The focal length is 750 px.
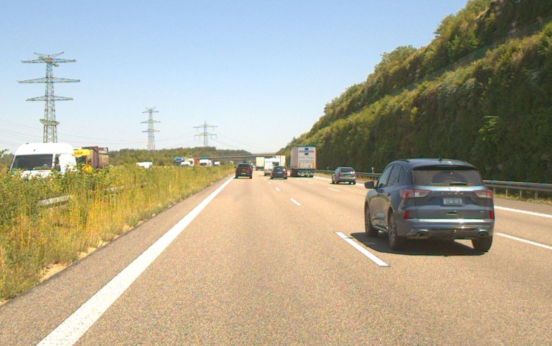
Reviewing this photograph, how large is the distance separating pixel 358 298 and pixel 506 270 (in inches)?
139

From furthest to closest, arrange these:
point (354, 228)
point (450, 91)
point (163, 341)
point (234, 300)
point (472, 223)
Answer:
point (450, 91) > point (354, 228) > point (472, 223) > point (234, 300) > point (163, 341)

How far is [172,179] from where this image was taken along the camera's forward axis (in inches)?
1454

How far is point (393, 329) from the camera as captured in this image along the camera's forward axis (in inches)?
281

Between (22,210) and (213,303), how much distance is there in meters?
4.74

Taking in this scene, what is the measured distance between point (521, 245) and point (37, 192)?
9.33 metres

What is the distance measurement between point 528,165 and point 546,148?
3.03 metres

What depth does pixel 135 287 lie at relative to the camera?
9349mm

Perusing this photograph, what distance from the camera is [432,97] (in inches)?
2747

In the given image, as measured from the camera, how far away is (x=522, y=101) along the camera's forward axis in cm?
4592

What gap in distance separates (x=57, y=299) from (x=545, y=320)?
523 centimetres

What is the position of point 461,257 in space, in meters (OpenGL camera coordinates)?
(3.17, -1.37, -12.90)

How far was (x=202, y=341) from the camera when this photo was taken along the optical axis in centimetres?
653

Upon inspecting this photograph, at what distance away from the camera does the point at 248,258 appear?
492 inches

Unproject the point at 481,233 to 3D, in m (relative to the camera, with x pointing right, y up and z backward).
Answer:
(3.25, -0.91, -11.94)

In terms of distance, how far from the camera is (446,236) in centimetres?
1196

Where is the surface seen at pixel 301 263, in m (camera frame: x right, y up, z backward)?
(0.41, -1.37, -12.04)

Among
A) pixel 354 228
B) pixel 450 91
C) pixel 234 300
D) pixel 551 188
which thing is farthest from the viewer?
pixel 450 91

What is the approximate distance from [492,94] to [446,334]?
1863 inches

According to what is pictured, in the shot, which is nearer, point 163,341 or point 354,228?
point 163,341

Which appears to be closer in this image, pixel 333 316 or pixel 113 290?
pixel 333 316

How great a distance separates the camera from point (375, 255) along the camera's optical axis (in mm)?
13100

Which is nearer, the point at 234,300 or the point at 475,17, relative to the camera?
the point at 234,300
